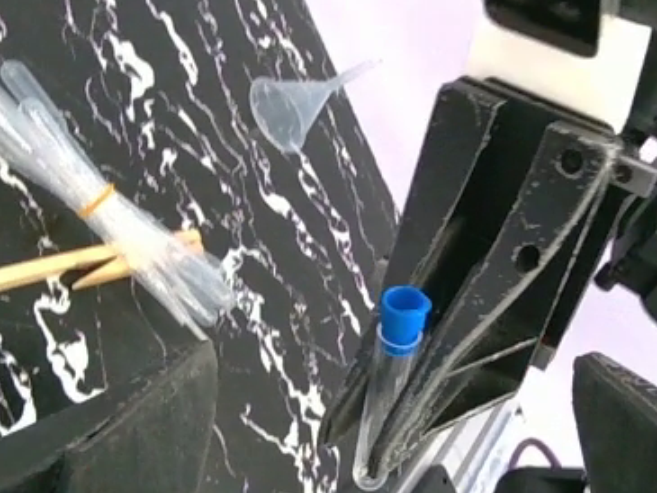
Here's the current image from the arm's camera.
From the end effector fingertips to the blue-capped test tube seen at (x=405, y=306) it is 56 millimeters.
